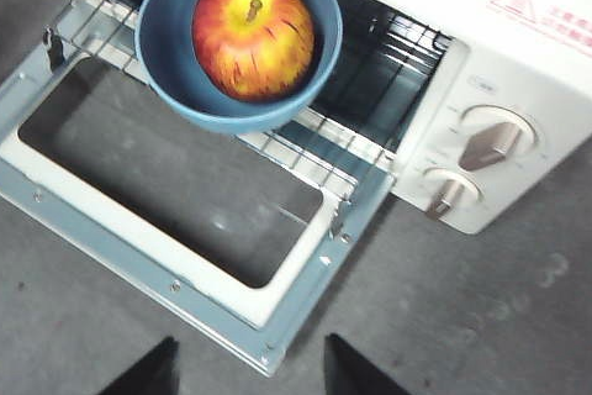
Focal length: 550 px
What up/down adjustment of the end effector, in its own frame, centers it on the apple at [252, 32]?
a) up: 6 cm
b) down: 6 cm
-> a)
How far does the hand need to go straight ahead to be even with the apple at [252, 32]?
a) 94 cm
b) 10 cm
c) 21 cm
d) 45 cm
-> c)
